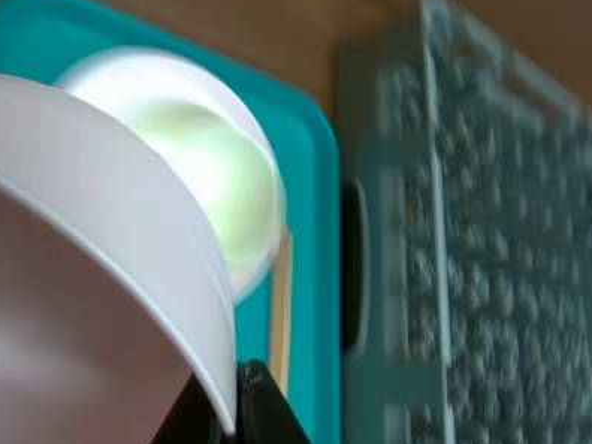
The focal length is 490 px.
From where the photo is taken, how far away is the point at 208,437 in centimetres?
6.3

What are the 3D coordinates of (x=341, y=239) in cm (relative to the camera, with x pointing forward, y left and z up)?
(45.0, -3.9, -1.6)

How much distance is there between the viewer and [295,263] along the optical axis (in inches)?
16.43

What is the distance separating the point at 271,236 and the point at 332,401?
0.477 feet

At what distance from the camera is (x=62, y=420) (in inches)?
4.79

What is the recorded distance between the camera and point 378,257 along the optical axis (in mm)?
422

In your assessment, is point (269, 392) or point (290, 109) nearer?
point (269, 392)

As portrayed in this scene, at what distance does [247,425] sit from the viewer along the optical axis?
0.067 meters

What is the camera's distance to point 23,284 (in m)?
0.122

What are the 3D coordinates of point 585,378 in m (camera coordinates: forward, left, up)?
(0.663, -0.359, -0.197)

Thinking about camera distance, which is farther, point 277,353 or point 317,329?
point 317,329

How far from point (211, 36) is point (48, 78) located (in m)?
0.153

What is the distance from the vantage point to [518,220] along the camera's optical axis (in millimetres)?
667

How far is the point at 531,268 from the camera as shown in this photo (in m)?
0.662

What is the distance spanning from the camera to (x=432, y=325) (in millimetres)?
379

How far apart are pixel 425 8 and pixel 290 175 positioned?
196 millimetres

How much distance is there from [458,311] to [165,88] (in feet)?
1.260

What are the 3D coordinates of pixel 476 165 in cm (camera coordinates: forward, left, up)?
(62.5, -21.8, 7.0)

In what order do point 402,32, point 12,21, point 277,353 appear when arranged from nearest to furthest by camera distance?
point 12,21 → point 277,353 → point 402,32

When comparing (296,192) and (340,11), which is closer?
(296,192)

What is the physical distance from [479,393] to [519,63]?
1.182ft

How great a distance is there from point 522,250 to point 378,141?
314 mm

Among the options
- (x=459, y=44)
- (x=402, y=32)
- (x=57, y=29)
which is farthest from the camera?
(x=459, y=44)
